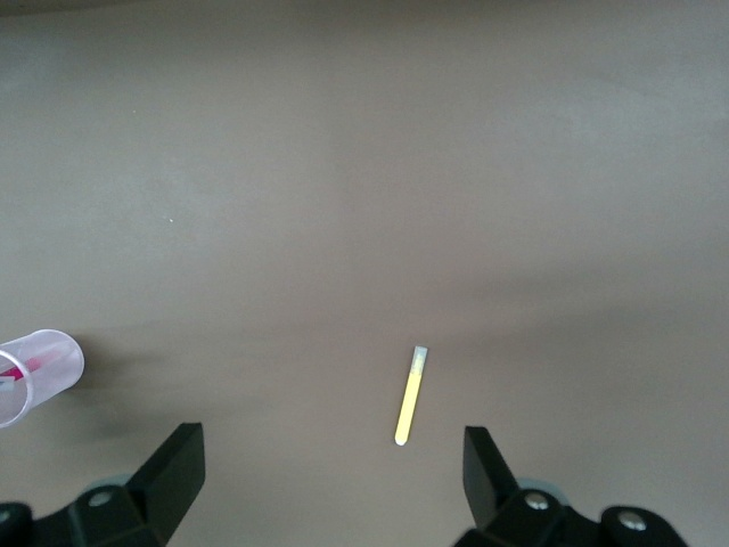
- For this image, determine the depth of the yellow pen at (409, 394). [centimetres] Just the number.
= 57.4
- What is the depth value of pixel (453, 321) in centimetres? Just the number.
= 56.6
- For this image, determine the depth of the cup at (34, 370). [centimetres] Just the number.
= 47.4
- camera to pixel (534, 82) distance pls
[centimetres] Just the number.
= 53.1
